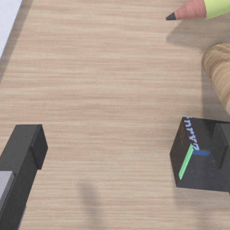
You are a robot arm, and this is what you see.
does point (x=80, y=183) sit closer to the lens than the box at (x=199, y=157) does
No
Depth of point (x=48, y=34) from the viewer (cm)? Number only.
17.6
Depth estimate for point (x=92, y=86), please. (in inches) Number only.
7.8
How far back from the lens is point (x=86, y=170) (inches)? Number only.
9.9
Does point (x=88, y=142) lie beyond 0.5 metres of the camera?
No
